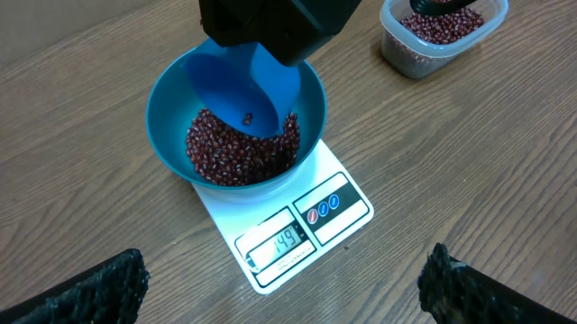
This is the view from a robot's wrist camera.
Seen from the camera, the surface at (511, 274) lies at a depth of 0.309 m.
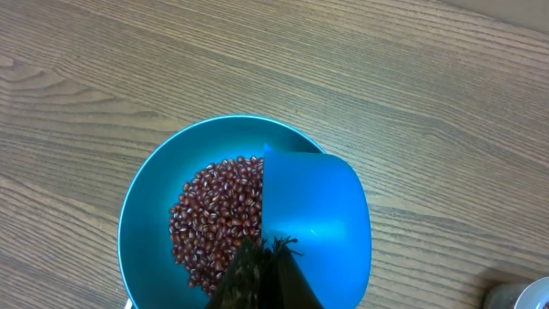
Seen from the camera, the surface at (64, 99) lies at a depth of 0.329 m.
